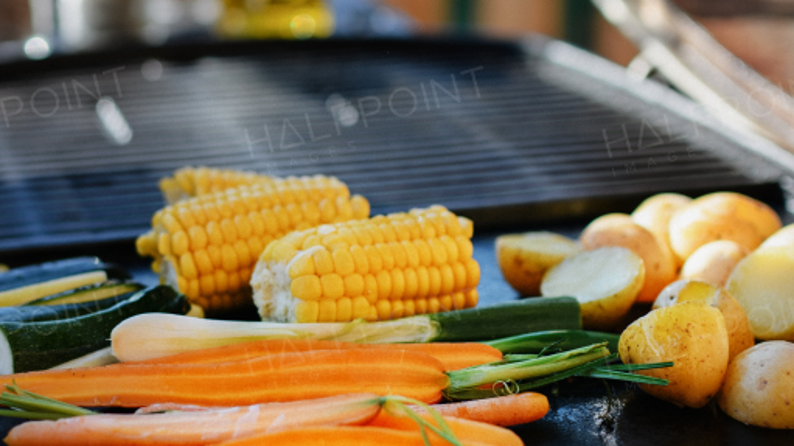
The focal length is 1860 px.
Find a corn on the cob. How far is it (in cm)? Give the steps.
Pixel: (236, 233)
Opposite edges: (151, 268), (348, 188)
Size in pixels = sqrt((348 - 151)**2 + (268 - 188)**2) = 213 px
Actual size ~ 8.9 cm
Distance from the camera = focal length * actual size / size in pixels = 1860 * 8.9 / 213 = 77.7 cm
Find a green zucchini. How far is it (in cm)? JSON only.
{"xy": [66, 331], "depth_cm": 72.0}
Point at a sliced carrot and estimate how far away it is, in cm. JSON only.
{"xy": [233, 379], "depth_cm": 69.5}
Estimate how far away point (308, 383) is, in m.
0.694
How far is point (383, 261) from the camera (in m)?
0.745
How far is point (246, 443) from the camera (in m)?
0.648
